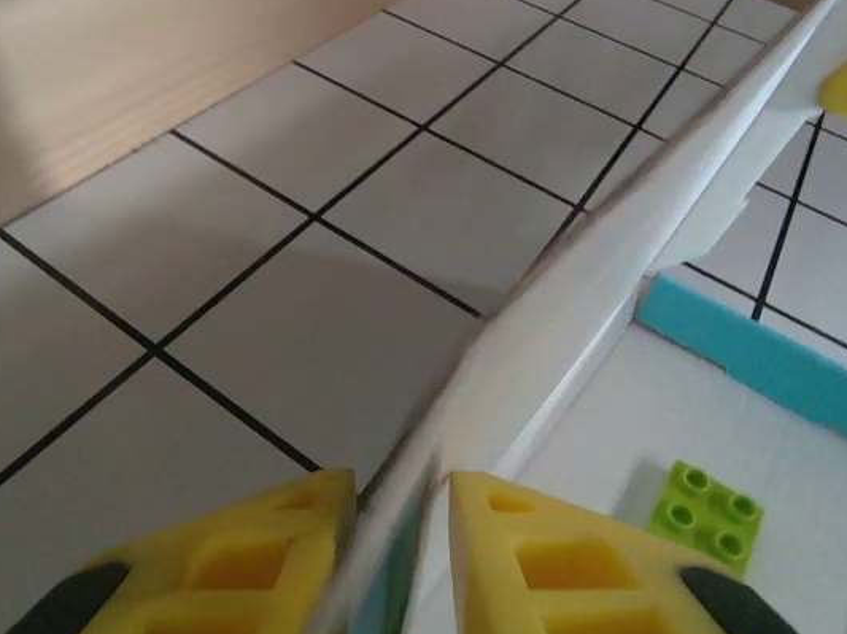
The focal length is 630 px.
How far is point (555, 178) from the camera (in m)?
0.352
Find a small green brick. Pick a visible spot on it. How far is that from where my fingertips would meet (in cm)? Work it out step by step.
Where the fingertips would meet: pixel (402, 500), depth: about 9.4 cm
Small green brick: pixel (704, 515), depth: about 21.6 cm
Forward = object depth - fingertip depth = 21.6 - 9.4 = 12.2 cm
Right of the fingertips: about 10.7 cm
Down from the fingertips: about 5.0 cm
Total distance = sqrt(forward^2 + right^2 + down^2) = sqrt(12.2^2 + 10.7^2 + 5.0^2) = 17.0 cm
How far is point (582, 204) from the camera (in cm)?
34.1
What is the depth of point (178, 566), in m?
0.065
